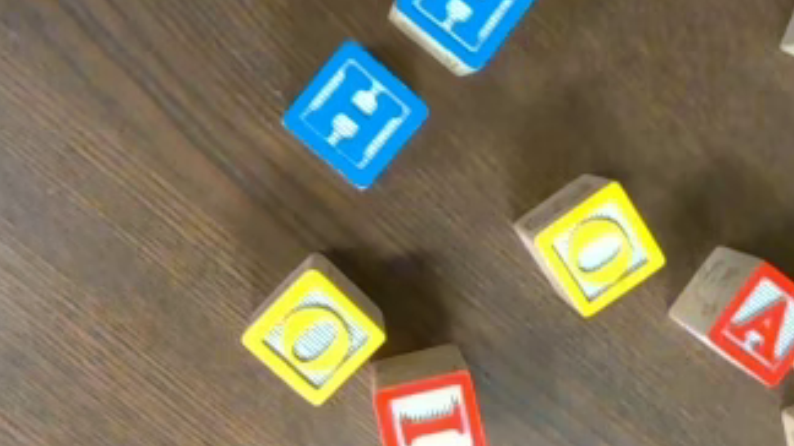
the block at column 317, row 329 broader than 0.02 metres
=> Yes.
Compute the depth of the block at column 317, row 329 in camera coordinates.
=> 0.229 metres.
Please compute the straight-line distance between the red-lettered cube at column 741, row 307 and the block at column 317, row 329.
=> 0.128 metres.
